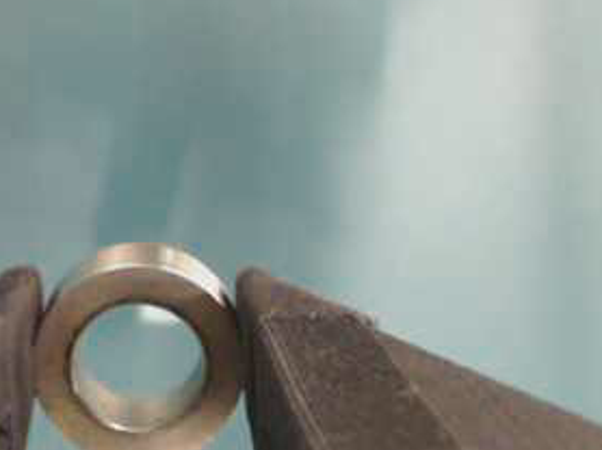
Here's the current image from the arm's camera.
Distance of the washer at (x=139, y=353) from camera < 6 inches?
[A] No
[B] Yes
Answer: [A] No
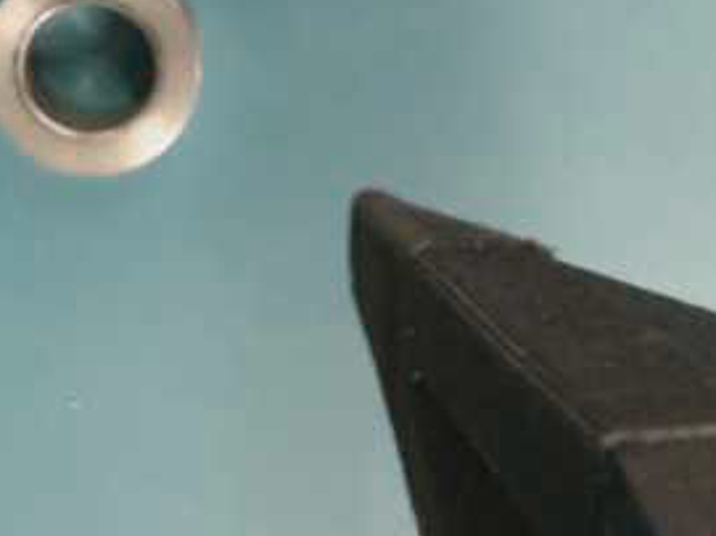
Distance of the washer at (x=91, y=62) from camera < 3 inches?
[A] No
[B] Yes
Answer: [A] No
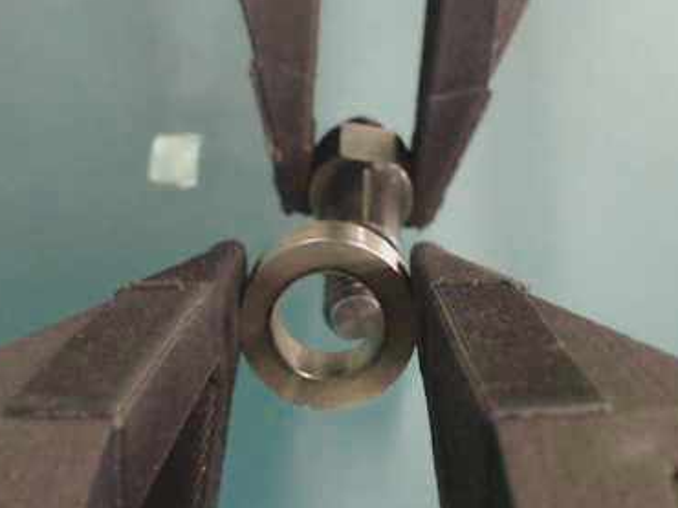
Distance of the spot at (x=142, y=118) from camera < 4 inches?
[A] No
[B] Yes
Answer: [A] No
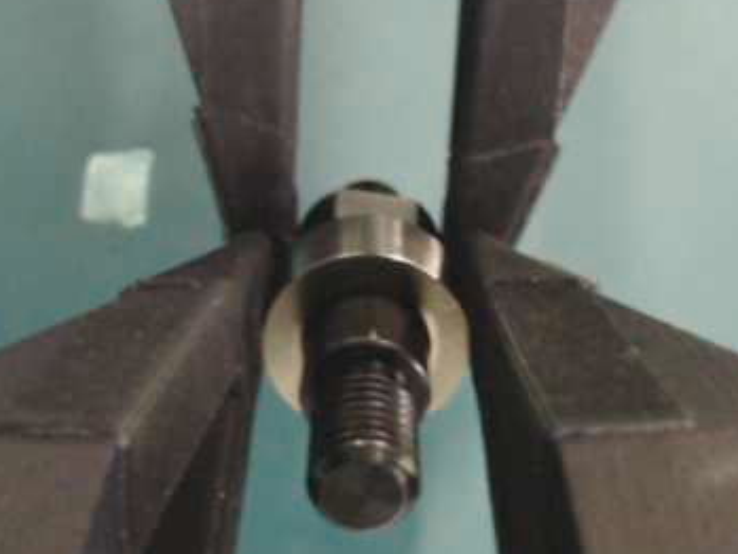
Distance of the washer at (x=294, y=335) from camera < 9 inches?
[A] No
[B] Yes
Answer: [B] Yes
